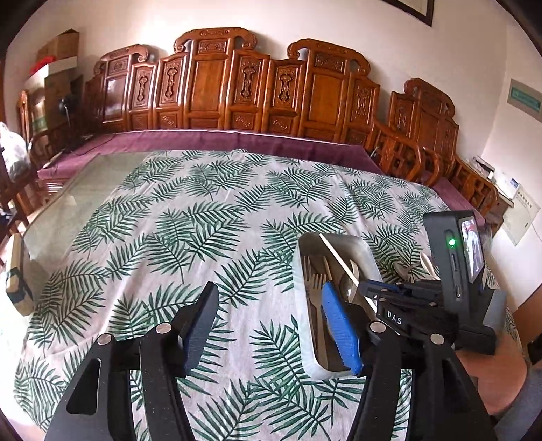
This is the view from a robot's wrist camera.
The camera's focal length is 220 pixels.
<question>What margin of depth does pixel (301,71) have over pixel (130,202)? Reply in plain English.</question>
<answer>Relative to pixel (130,202), pixel (301,71) is further back by 24.8 in.</answer>
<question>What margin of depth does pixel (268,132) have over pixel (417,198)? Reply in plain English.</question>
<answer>Relative to pixel (417,198), pixel (268,132) is further back by 23.6 in.</answer>
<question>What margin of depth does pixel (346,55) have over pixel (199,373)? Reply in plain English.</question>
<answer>Relative to pixel (199,373), pixel (346,55) is further back by 30.1 in.</answer>
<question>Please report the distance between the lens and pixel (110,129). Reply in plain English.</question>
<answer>Pixel (110,129) lies at roughly 44.0 in from the camera.</answer>
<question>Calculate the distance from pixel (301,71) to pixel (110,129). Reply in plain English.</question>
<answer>A straight line from pixel (301,71) to pixel (110,129) would be 52.9 in long.</answer>
